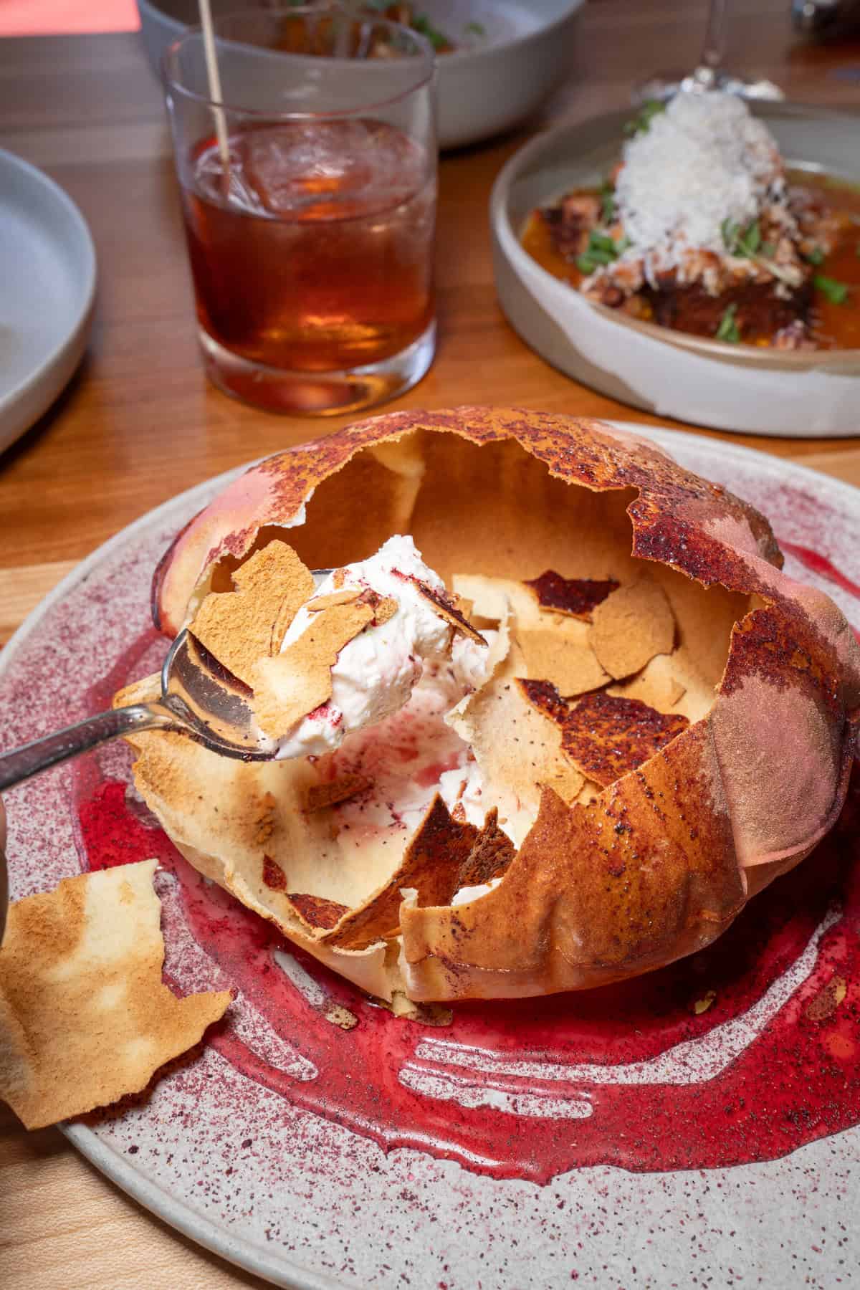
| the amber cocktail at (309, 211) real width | 76 mm |
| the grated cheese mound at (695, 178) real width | 66 mm |
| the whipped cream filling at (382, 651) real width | 48 mm |
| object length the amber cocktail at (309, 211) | 122 mm |
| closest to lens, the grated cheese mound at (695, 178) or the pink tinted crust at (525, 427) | The pink tinted crust |
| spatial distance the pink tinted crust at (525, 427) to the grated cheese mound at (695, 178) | 228 mm |
